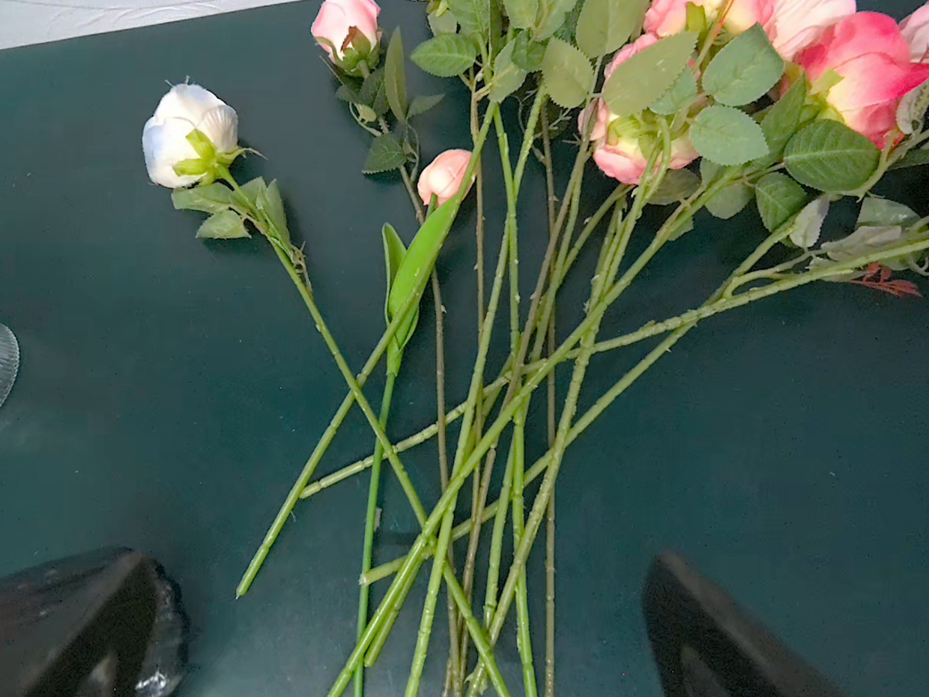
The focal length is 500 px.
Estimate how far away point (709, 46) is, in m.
0.297
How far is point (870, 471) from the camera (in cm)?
25.8
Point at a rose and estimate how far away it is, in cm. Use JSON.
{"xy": [192, 110], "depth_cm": 37.8}
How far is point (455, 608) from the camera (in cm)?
26.0
